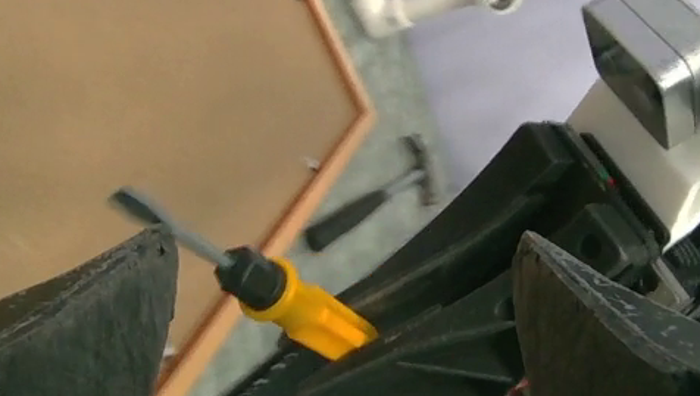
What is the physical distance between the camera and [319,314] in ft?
0.639

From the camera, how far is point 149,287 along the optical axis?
0.130 metres

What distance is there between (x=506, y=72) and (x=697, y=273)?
1.824 feet

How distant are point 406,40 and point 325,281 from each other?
1.158ft

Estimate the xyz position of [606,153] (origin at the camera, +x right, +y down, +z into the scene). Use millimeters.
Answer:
(89, -15, 217)

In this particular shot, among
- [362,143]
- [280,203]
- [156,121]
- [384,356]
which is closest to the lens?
[384,356]

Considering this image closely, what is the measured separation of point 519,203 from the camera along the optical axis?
21.5 cm

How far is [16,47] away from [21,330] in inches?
10.63

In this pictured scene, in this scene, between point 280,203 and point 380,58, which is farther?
point 380,58

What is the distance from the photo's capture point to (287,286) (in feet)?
0.596

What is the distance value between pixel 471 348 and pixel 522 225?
4.6 cm

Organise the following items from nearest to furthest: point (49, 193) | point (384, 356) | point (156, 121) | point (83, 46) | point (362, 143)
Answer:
point (384, 356), point (49, 193), point (83, 46), point (156, 121), point (362, 143)

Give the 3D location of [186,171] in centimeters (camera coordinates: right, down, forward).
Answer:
(-10.0, -1.7, 39.4)

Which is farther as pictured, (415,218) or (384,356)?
(415,218)

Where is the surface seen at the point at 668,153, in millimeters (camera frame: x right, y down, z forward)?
(100, -14, 195)

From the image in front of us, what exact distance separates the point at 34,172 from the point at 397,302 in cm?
19.5

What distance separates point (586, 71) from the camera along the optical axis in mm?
713

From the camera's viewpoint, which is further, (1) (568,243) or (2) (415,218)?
(2) (415,218)

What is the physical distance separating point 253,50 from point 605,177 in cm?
32.3

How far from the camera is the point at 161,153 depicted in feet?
1.244

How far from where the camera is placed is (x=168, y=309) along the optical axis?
14.5 cm

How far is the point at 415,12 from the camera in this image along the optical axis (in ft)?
2.001

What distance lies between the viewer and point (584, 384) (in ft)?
0.322
